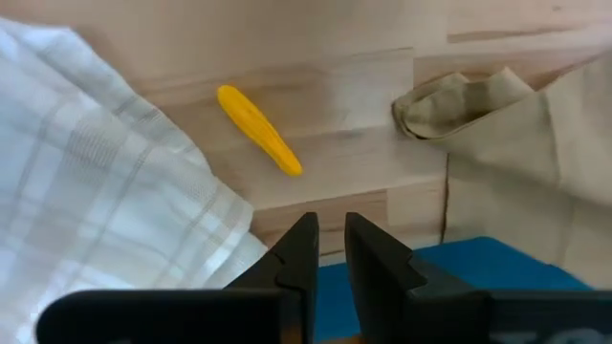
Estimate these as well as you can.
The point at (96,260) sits 17.0 cm from the camera.
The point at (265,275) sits 6.3 cm from the camera.
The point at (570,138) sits 22.2 cm from the camera.
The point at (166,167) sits 15.0 cm from the camera.
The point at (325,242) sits 21.7 cm from the camera.
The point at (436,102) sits 19.4 cm from the camera.
